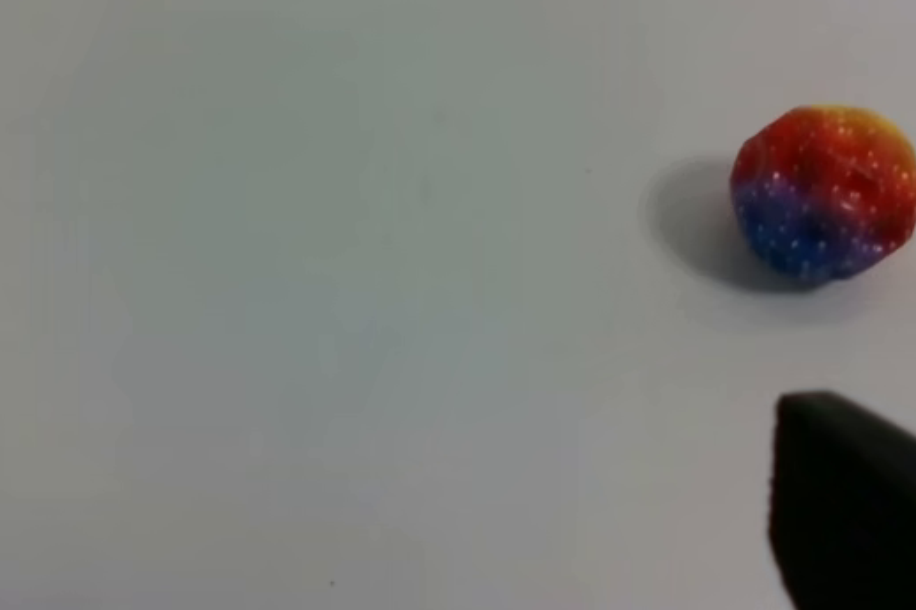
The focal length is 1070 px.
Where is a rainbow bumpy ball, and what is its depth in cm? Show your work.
Position in the image: (826, 193)
Endpoints: (788, 111), (867, 268)
Span in pixels = sqrt((867 - 788)**2 + (268 - 111)**2) = 176 px
Physical span ~ 6.8 cm
Distance from the camera = focal length * physical span / span in pixels = 1070 * 6.8 / 176 = 41.3 cm
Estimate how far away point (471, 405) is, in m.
0.417
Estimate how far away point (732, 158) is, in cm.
49.0
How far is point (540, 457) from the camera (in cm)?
40.2
